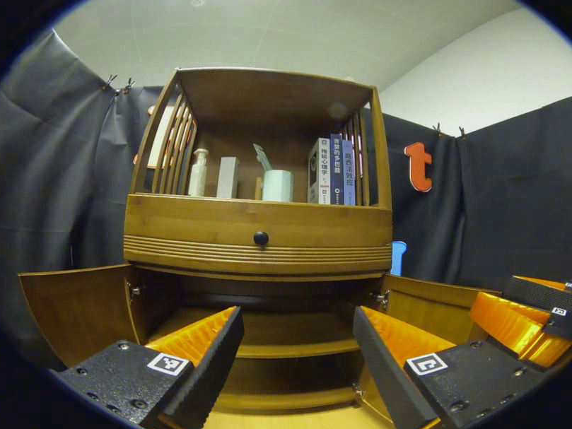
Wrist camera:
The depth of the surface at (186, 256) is 26 cm.
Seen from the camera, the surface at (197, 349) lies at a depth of 9 cm.
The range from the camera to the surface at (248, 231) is 28 cm.
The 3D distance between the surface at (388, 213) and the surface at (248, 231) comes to 20 cm.
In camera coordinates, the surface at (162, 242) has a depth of 26 cm.
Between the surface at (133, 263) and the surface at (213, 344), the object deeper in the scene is the surface at (133, 263).
